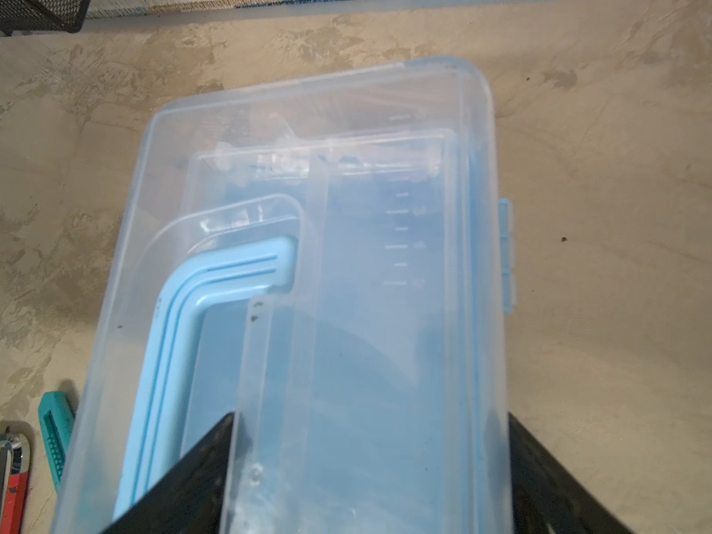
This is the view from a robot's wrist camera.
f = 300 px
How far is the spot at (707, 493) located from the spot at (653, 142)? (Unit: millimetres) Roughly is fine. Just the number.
189
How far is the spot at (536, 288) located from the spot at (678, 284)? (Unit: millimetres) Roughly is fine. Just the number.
76
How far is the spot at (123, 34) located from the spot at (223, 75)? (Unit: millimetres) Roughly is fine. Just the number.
183
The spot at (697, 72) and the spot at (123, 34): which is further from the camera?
spot at (123, 34)
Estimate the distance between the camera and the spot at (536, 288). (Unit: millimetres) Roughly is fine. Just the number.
189
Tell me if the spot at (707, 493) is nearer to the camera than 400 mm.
yep
